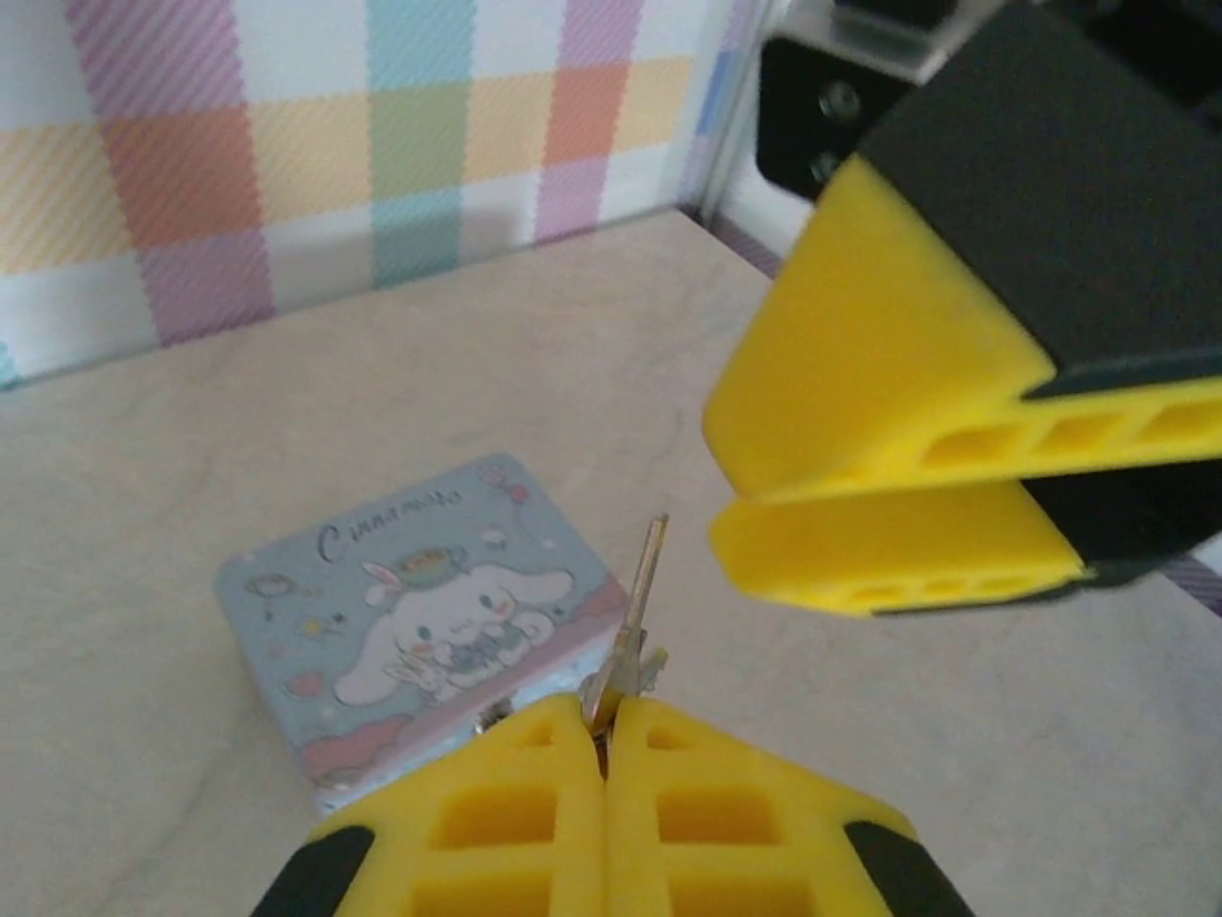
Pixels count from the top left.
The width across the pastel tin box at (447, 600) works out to 17.2 cm.
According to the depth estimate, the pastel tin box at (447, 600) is 37.2 cm from the camera.
